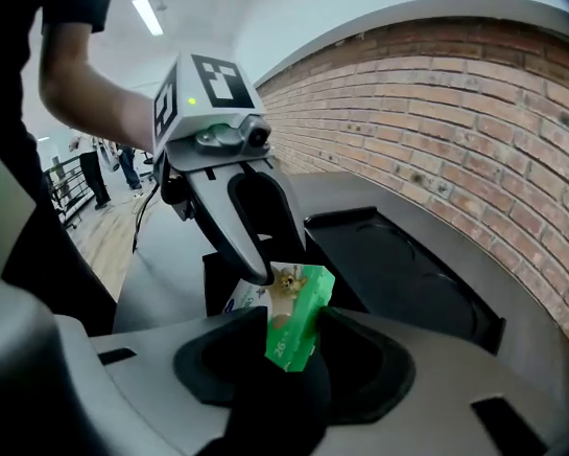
[request] How far is the spot at pixel (x=361, y=245) from me, looking through this camera? In millimetres, please. No need to be exact.
[reply] approx. 179 mm
[request] How far apart, point to point, are the spot at pixel (x=330, y=174) and the spot at pixel (x=411, y=189)? In millimetres, please. No need to be exact.
[reply] approx. 341 mm
[request] Farther one, the spot at pixel (x=245, y=317) or the spot at pixel (x=330, y=174)?
[reply] the spot at pixel (x=330, y=174)
[request] Quick one: depth of the spot at pixel (x=315, y=315)? In millimetres, please. No need to be exact.
[reply] approx. 99 mm
[request] What's the spatial distance between the spot at pixel (x=245, y=317) and the spot at pixel (x=221, y=116)? In millimetres, please. No need to be exact.
[reply] approx. 137 mm
[request] Between the spot at pixel (x=411, y=189) and the spot at pixel (x=221, y=116), which is further from where the shot was taken?
[reply] the spot at pixel (x=411, y=189)
[request] What's the camera depth reading for the spot at pixel (x=271, y=318)? In millimetres, please. No need to be exact.
[reply] approx. 107 mm
[request] Measure the straight-line distance from the spot at pixel (x=271, y=318) to the spot at pixel (x=315, y=315). In millimetres, please. No need to be exact.
[reply] approx. 32 mm
